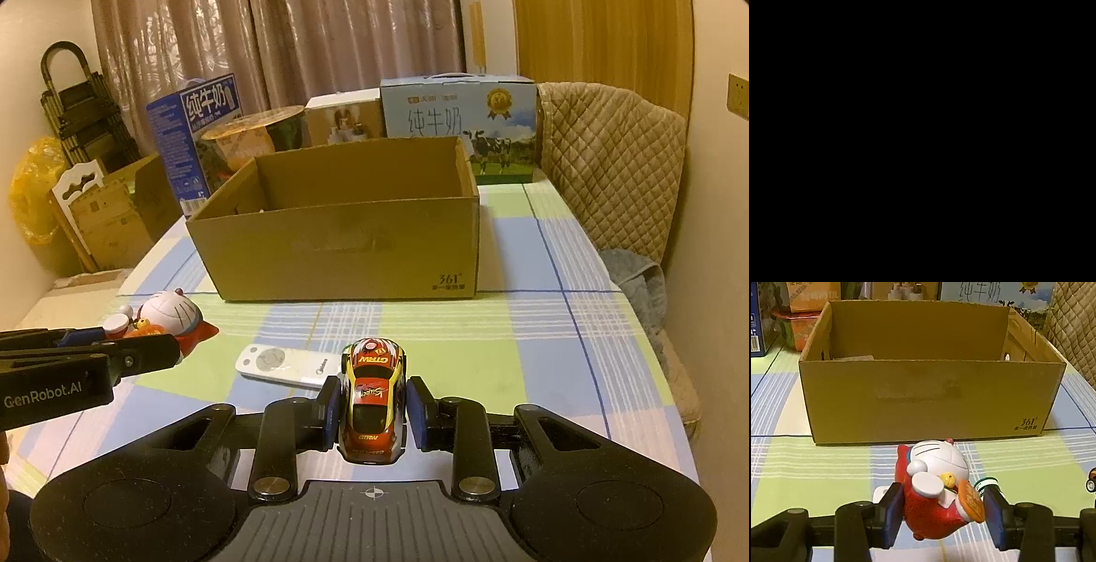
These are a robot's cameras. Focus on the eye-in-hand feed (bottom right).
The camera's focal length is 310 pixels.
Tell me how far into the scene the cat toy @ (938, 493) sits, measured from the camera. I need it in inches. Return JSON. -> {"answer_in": 5.4}
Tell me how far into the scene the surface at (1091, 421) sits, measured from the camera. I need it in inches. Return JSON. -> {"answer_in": 19.0}
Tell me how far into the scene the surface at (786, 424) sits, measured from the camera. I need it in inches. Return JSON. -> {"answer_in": 16.7}
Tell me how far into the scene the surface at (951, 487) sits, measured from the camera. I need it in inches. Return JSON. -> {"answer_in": 5.9}
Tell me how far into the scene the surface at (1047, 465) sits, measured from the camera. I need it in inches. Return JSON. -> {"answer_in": 15.7}
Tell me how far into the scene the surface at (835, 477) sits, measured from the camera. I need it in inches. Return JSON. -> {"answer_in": 14.2}
